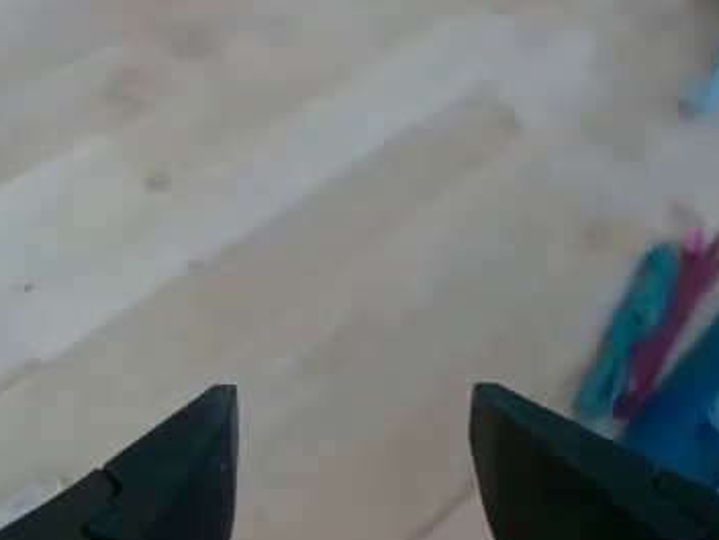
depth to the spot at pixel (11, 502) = 28.4cm
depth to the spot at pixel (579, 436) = 8.6cm
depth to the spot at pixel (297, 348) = 36.6cm
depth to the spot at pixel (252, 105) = 40.8cm
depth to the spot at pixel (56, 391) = 31.2cm
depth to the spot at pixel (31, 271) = 32.6cm
